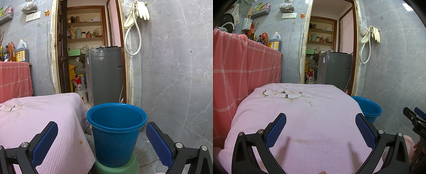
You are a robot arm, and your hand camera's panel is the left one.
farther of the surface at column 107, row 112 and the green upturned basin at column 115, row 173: surface at column 107, row 112
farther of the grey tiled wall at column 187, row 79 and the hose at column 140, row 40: hose
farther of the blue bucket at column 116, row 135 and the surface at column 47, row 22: surface at column 47, row 22
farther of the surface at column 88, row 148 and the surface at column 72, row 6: surface at column 72, row 6
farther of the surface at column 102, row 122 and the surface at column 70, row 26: surface at column 70, row 26
